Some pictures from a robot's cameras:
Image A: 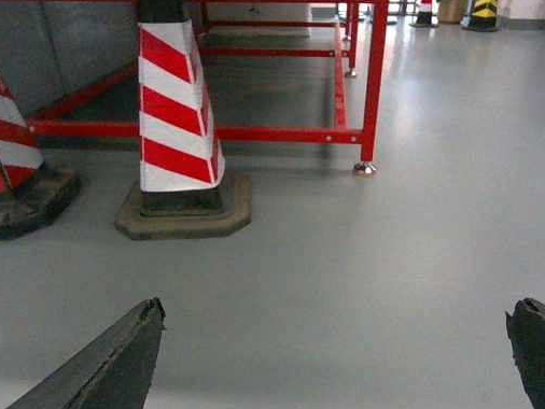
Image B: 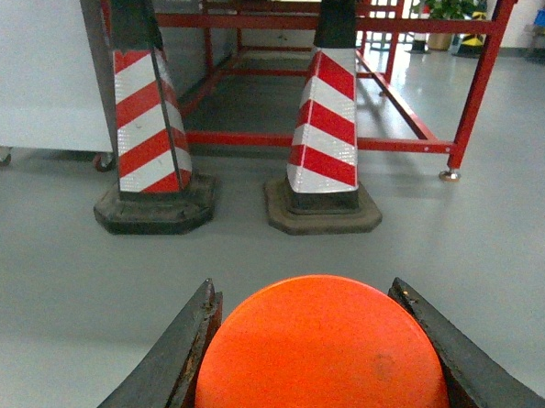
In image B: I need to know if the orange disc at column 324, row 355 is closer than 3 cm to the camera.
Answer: no
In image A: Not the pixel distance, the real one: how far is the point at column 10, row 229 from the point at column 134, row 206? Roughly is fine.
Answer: 31 cm
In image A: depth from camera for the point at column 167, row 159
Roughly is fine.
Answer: 114 cm
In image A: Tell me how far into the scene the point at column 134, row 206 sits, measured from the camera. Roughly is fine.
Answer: 125 cm
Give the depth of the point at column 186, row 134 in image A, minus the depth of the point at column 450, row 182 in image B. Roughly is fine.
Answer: -35 cm
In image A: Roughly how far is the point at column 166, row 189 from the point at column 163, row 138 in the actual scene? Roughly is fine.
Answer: 14 cm
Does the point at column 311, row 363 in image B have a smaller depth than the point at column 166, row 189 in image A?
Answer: yes
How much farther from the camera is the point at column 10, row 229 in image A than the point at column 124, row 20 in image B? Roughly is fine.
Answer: 21 cm
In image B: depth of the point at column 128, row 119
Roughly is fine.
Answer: 104 cm
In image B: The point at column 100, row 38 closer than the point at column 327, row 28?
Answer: no
